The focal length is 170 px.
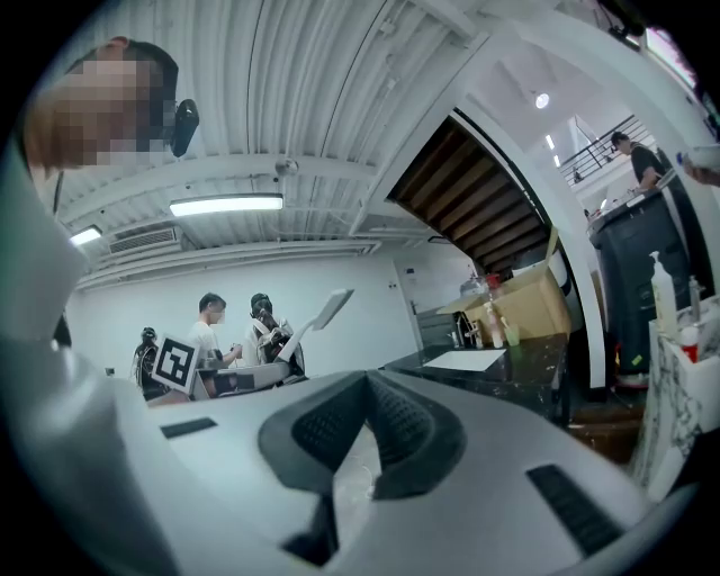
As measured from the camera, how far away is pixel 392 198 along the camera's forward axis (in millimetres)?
2189

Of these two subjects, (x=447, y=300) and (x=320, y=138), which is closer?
(x=320, y=138)

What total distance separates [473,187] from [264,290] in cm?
329.2

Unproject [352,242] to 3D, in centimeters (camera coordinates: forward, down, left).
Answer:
(279.8, -72.2, 22.3)

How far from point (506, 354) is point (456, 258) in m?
4.139

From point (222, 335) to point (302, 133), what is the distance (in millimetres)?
2781

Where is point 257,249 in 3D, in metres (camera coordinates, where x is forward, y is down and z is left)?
(2.154, -0.516, 1.552)

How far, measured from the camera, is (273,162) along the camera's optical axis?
1292 mm

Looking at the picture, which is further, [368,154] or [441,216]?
[441,216]

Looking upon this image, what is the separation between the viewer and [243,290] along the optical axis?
2345 millimetres

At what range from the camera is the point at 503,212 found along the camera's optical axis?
1861mm

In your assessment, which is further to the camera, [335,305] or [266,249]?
[266,249]

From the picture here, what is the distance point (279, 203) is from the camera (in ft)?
5.090

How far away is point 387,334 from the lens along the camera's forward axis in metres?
2.989

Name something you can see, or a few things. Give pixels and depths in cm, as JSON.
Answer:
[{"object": "squeegee", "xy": [332, 306], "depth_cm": 23.4}]

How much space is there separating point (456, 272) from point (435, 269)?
2.103ft

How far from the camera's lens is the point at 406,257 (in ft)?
12.514

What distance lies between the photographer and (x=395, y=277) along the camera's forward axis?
349.6 centimetres
